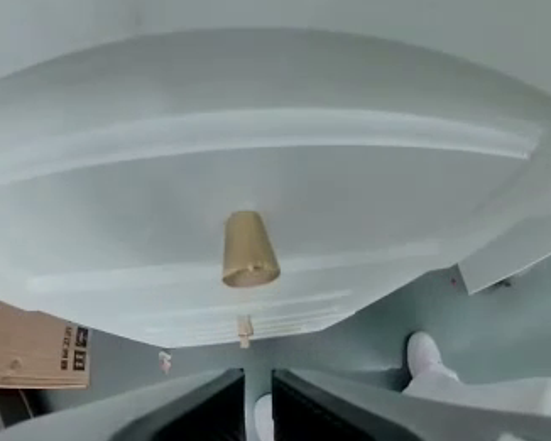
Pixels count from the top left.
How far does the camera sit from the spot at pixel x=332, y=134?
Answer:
81 mm
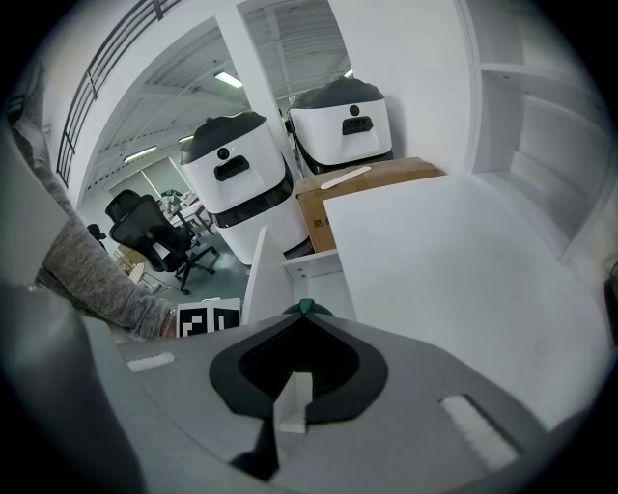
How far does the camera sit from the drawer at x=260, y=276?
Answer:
231 mm
